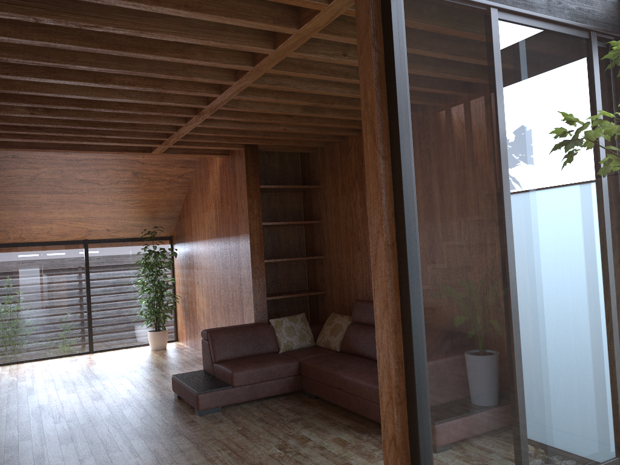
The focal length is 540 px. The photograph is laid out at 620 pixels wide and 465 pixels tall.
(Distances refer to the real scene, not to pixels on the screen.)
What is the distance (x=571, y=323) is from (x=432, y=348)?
1.94 ft

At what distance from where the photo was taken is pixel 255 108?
395 centimetres

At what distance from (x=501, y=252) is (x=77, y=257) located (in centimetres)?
686

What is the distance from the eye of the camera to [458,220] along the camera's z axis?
1.82 meters

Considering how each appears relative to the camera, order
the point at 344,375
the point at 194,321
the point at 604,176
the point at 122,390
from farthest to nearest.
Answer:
1. the point at 194,321
2. the point at 122,390
3. the point at 344,375
4. the point at 604,176

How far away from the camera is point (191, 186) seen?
699cm

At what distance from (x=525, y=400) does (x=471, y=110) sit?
92 centimetres

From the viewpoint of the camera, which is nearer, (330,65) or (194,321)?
(330,65)

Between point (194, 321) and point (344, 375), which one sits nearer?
point (344, 375)

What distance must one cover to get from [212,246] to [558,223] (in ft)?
17.2

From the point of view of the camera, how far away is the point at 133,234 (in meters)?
7.61

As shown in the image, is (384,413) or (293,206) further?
(293,206)

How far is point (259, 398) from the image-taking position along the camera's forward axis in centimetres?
441

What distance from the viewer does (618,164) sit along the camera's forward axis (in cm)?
133

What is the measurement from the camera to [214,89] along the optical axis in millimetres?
3514

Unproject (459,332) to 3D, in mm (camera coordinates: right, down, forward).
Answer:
(481, 331, 1831)

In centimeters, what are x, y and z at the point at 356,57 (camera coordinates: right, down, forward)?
(22, -102, 306)

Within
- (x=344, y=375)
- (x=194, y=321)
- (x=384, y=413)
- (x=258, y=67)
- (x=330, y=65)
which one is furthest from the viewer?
(x=194, y=321)

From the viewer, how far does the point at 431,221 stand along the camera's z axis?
193cm

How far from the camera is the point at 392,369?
2.03 m

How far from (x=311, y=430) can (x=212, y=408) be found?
0.94 m

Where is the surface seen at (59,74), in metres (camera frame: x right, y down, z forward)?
(-1.48, -0.92, 3.06)

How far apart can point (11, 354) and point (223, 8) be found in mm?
6262
